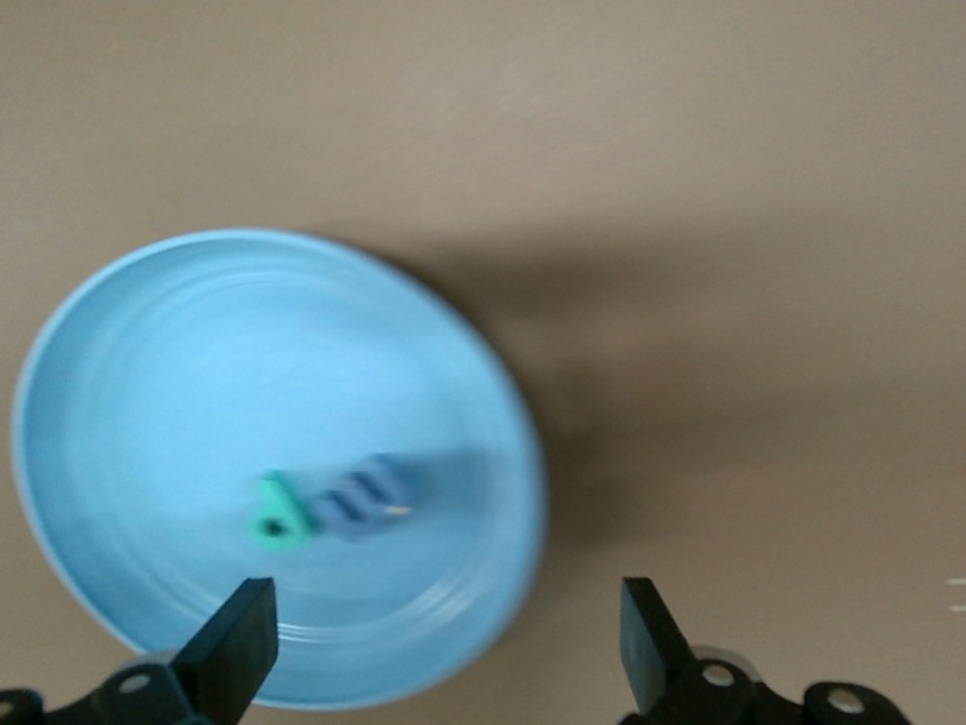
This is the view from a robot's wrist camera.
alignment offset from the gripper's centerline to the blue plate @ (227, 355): 87 mm to the left, then 62 mm up
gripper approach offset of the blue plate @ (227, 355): 59 mm
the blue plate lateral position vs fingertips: 87 mm to the left
